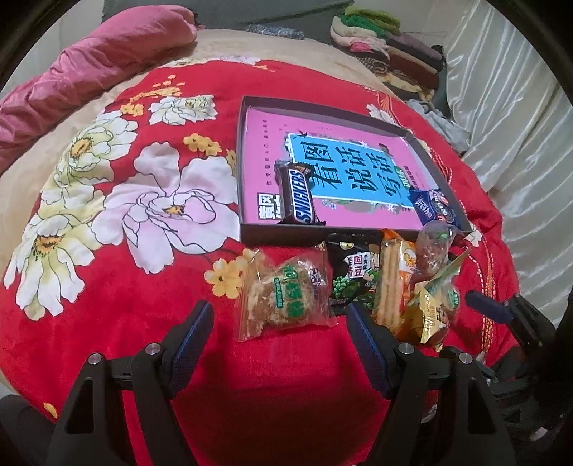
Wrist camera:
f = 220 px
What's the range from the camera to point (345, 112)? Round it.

approximately 30 cm

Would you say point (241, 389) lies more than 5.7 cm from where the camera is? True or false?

true

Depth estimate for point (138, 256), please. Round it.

approximately 14 cm

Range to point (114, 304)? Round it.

approximately 13 cm

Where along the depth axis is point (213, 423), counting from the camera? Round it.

approximately 11 cm

